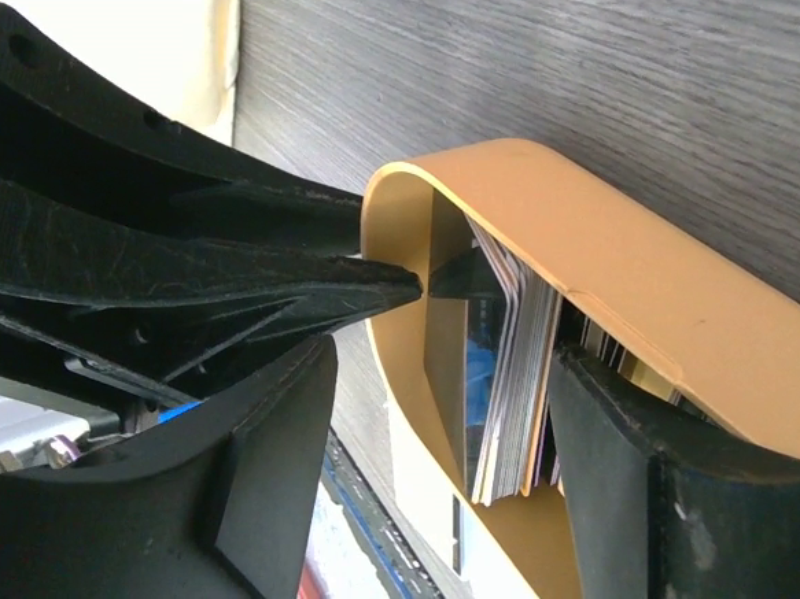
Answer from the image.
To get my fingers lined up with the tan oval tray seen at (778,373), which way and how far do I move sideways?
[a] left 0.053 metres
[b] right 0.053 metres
b
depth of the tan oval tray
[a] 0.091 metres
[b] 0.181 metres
a
